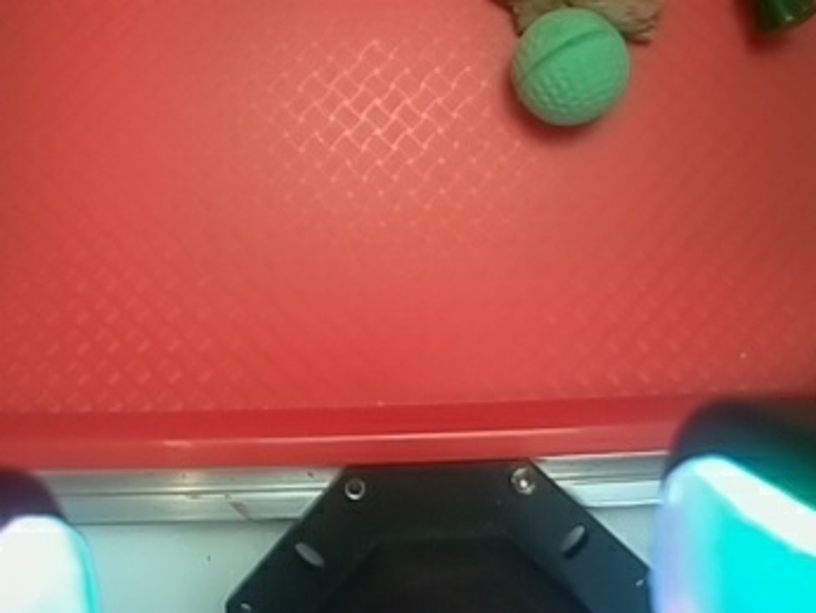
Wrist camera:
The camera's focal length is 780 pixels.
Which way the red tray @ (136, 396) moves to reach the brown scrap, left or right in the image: right.
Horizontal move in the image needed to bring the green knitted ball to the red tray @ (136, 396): left.
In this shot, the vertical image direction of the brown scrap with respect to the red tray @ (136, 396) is up.
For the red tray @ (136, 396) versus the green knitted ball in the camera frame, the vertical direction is down.
